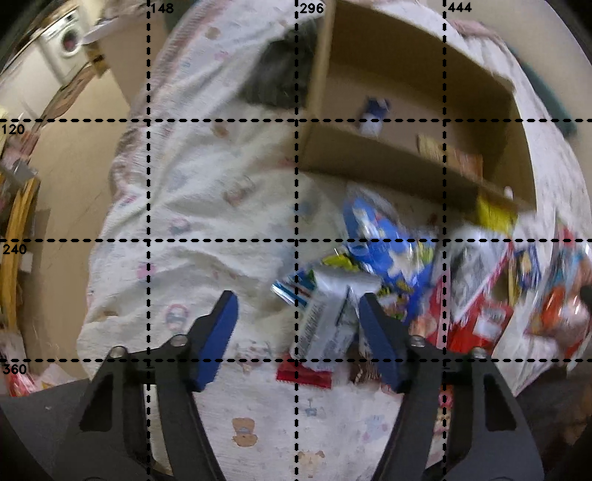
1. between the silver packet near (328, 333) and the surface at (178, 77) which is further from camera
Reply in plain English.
Comparing the silver packet near (328, 333) with the surface at (178, 77), the object at greater depth is the surface at (178, 77).
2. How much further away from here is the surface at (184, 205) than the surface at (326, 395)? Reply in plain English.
The distance from the camera to the surface at (184, 205) exceeds that to the surface at (326, 395) by 0.038 m.
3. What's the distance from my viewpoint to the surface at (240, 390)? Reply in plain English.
Measured from the camera, the surface at (240, 390) is 0.145 m away.
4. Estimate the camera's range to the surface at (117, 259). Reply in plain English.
The distance between the camera and the surface at (117, 259) comes out to 0.169 m.
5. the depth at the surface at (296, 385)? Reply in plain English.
The estimated depth of the surface at (296, 385) from the camera is 0.153 m.
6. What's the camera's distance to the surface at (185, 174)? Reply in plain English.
The surface at (185, 174) is at a depth of 0.201 m.
